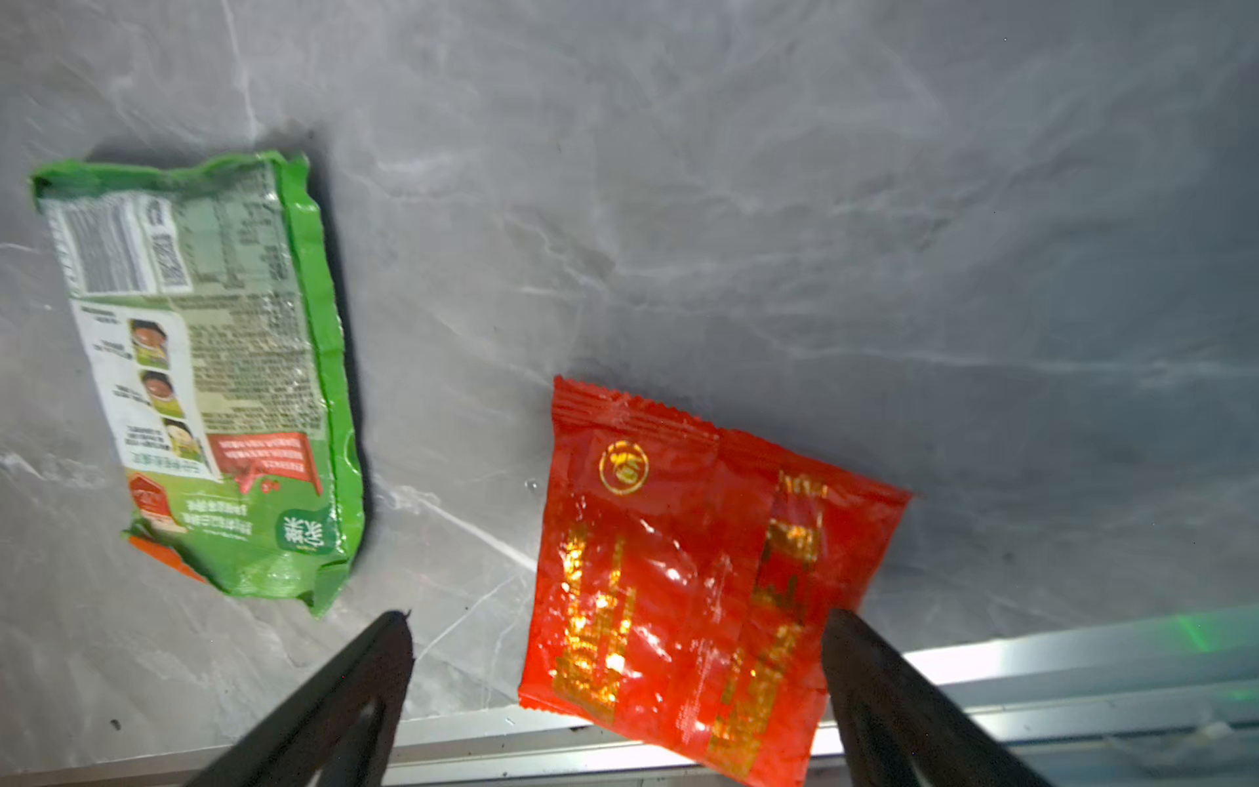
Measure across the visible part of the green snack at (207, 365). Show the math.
Actual size ≈ 14.2 cm
Endpoints: (170, 170), (251, 595)
Apparent size = √((251 - 170)² + (595 - 170)²) = 433 px
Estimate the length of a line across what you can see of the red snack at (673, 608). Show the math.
Actual size ≈ 8.3 cm
Endpoints: (629, 736), (735, 431)
Apparent size = √((735 - 629)² + (736 - 431)²) = 323 px
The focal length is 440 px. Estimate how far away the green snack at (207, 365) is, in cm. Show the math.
Depth = focal length · actual size / apparent size = 440 · 14.2 / 433 = 14.4 cm
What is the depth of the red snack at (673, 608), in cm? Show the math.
Depth = focal length · actual size / apparent size = 440 · 8.3 / 323 = 11.3 cm
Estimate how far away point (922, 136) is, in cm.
9.0
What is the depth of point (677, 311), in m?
0.11
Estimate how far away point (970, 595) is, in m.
0.10
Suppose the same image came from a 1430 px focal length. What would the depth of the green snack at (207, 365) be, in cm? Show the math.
Depth = focal length · actual size / apparent size = 1430 · 14.2 / 433 = 46.9 cm
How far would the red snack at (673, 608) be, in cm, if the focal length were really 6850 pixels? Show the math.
Depth = focal length · actual size / apparent size = 6850 · 8.3 / 323 = 176.0 cm
